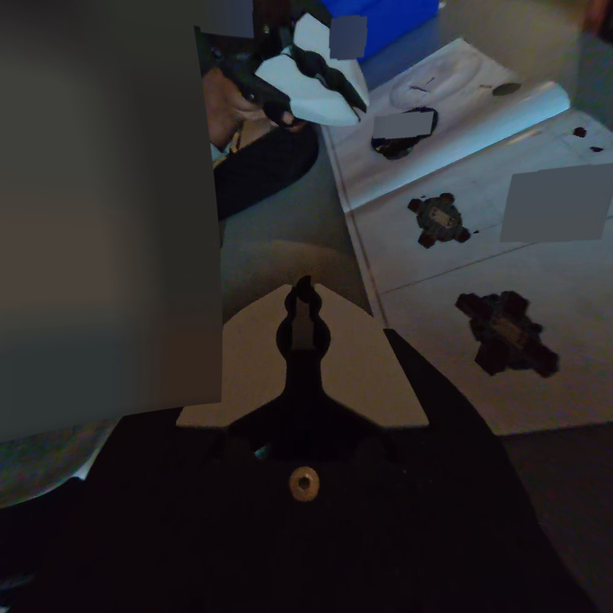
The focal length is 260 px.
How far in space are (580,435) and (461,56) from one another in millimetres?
369

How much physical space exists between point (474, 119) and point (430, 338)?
205 millimetres

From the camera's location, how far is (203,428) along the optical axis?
63 mm

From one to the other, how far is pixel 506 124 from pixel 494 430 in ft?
0.754

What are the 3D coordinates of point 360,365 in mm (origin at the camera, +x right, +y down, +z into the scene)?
(17, 18, 80)

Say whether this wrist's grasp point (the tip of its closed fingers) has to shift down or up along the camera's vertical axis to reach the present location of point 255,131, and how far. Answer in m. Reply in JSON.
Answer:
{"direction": "up", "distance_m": 0.276}

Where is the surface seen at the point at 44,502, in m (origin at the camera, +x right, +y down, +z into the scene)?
(-0.315, 0.235, 0.309)

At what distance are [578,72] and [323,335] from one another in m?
0.300

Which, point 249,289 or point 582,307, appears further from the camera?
point 249,289

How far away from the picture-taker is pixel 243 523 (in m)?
0.044

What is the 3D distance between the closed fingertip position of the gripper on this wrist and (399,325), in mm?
72

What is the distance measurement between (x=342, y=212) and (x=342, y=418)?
0.217 m

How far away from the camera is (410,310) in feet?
0.563

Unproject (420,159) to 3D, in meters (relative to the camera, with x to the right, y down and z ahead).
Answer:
(0.101, -0.131, 0.230)

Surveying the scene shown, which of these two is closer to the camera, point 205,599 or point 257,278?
point 205,599

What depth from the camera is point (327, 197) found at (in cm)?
26.8

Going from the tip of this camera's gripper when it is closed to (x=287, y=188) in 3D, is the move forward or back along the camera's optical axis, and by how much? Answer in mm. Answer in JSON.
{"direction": "forward", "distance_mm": 169}

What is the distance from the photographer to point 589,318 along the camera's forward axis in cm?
12.8

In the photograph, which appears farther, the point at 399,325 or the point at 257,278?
the point at 257,278

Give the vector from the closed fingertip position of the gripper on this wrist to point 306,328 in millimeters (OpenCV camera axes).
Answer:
(2, 27, 59)

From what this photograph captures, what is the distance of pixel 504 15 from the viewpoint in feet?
0.910

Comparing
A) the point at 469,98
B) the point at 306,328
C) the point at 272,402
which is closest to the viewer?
the point at 272,402

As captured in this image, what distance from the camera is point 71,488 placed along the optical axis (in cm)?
28.7

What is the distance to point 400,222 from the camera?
209 mm

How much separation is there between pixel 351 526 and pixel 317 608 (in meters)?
0.011

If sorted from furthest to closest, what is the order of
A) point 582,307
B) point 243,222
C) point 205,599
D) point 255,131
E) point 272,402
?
point 255,131 → point 243,222 → point 582,307 → point 272,402 → point 205,599

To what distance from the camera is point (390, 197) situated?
0.227 metres
